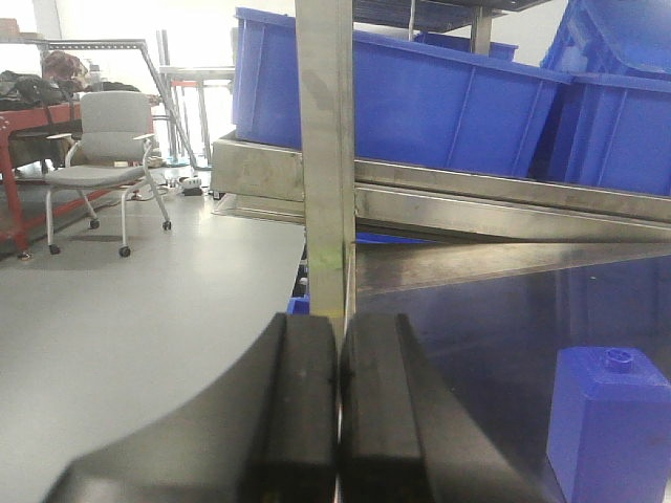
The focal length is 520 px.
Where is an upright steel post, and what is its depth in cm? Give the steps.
Position in the image: (326, 157)
Edges: (303, 165), (353, 165)
Apparent size = 353 − 303 = 50 px
Physical size ≈ 6.1 cm
Depth = focal length × physical size / apparent size = 520 × 6.1 / 50 = 63.4 cm
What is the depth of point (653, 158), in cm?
69.2
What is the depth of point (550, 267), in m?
0.569
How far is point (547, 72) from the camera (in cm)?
70.2
